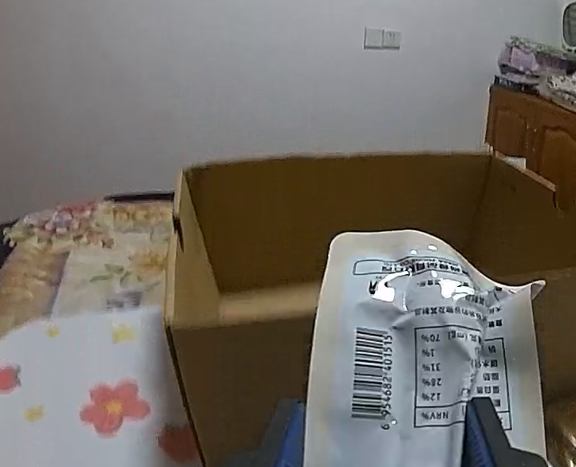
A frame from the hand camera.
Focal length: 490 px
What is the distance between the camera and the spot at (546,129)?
183.1 cm or so.

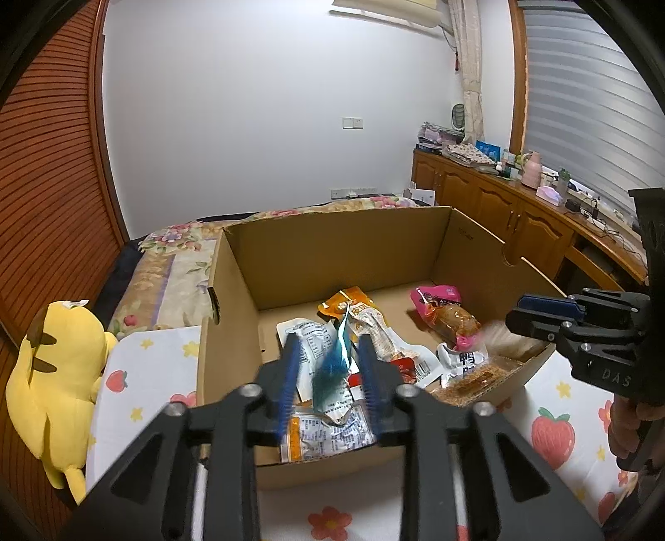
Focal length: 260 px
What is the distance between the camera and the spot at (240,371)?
17.8 cm or so.

